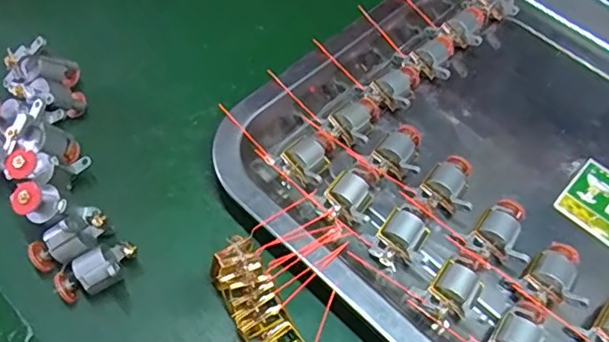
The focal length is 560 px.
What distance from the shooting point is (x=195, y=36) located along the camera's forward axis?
32.5 cm

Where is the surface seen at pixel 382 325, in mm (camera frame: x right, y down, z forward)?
(30, 60, 218)

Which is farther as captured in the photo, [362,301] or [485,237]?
[485,237]

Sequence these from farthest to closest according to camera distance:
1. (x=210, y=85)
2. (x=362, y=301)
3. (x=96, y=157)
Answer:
(x=210, y=85), (x=96, y=157), (x=362, y=301)

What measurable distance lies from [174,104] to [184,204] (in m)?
0.064

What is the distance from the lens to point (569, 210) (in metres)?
0.270

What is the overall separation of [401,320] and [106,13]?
24.1 centimetres

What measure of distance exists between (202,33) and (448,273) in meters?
0.194

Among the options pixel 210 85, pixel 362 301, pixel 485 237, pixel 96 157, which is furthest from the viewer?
pixel 210 85

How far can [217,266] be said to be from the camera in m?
0.225

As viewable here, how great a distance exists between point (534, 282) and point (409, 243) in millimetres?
54

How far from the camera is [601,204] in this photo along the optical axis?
0.273m

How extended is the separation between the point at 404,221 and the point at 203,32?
16.7 centimetres

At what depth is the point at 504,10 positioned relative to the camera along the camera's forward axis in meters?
0.336

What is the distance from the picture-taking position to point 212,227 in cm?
25.7

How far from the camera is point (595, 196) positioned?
0.275 metres

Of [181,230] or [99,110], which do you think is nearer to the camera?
[181,230]

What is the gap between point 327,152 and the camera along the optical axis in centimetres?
27.7

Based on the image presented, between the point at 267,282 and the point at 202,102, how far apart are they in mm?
114

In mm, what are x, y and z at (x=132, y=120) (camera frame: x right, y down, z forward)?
(-90, -27, 290)

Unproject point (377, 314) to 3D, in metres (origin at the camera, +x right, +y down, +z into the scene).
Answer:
(0.029, 0.057, 0.219)

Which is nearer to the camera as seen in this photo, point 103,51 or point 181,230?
point 181,230

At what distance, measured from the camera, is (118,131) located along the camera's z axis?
0.284 m
